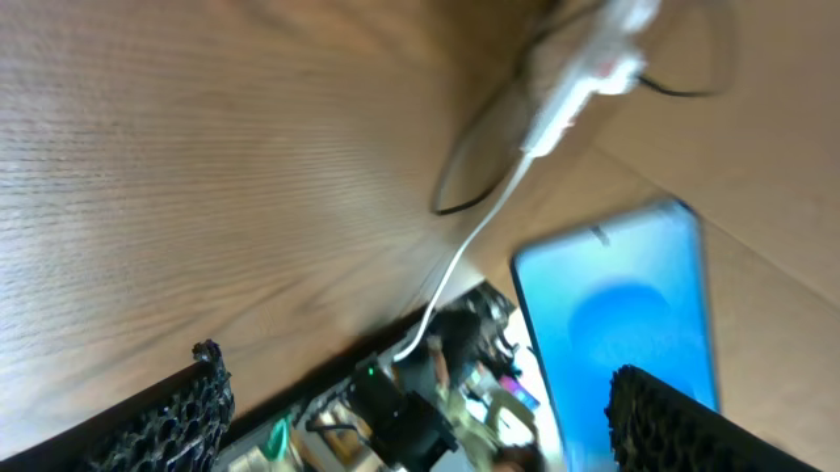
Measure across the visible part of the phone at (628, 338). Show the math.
Actual size ≈ 7.4 cm
Edge pixels: (540, 364), (708, 315)
Size in pixels = √((708 − 540)² + (364 − 315)²) = 175 px
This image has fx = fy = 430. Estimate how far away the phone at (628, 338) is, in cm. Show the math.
Distance = focal length × actual size / size in pixels = 430 × 7.4 / 175 = 18.2 cm
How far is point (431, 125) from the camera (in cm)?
33.1
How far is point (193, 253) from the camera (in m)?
0.23
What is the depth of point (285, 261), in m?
0.30
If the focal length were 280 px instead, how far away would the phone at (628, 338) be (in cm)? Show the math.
Distance = focal length × actual size / size in pixels = 280 × 7.4 / 175 = 11.8 cm
